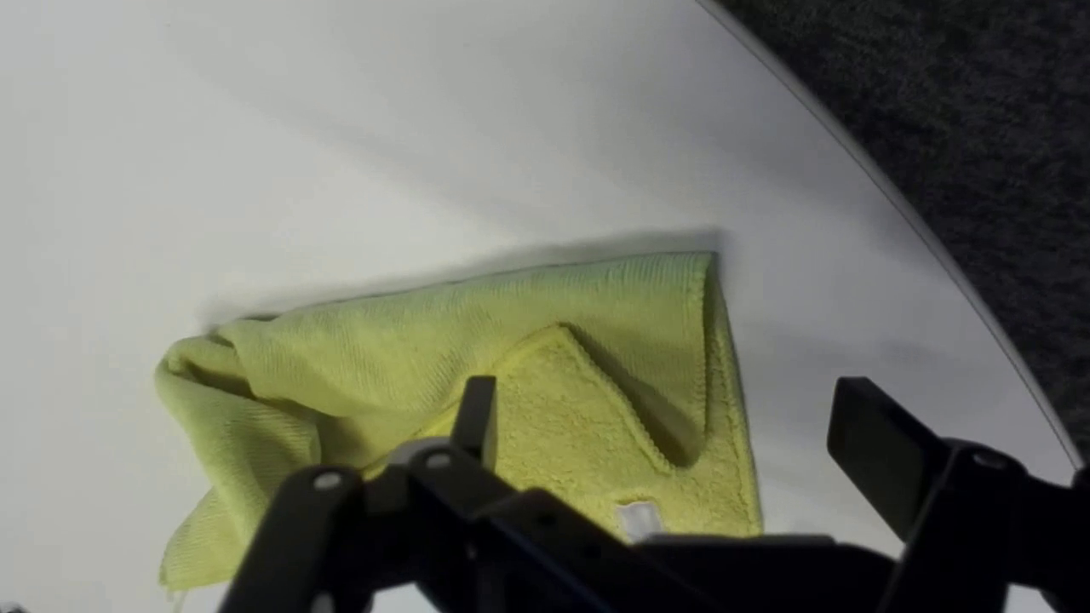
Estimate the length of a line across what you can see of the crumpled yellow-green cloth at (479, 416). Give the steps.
Real size ≈ 20.7 cm
Endpoints: (192, 446), (741, 390)
Size in pixels = √((741 − 192)² + (446 − 390)²) = 552 px
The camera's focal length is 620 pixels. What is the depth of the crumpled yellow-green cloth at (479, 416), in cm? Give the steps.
Depth = focal length × real size ÷ size in pixels = 620 × 20.7 ÷ 552 = 23.2 cm
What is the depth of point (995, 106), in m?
0.736
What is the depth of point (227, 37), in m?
0.215
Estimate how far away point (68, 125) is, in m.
0.256
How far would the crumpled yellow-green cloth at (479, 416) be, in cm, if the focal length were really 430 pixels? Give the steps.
Depth = focal length × real size ÷ size in pixels = 430 × 20.7 ÷ 552 = 16.1 cm
